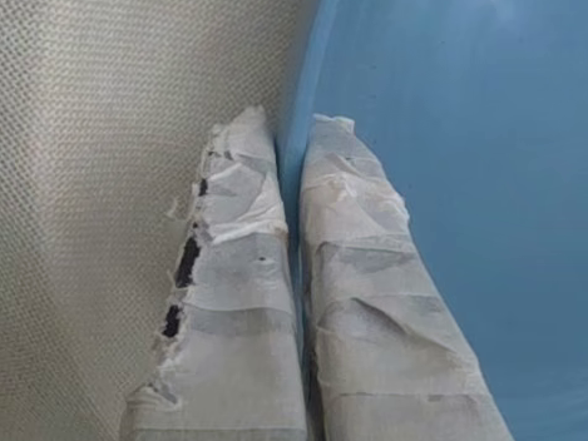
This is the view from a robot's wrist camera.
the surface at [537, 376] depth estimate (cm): 21
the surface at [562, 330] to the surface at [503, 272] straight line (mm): 30
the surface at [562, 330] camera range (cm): 21
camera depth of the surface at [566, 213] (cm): 20
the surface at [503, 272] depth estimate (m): 0.20
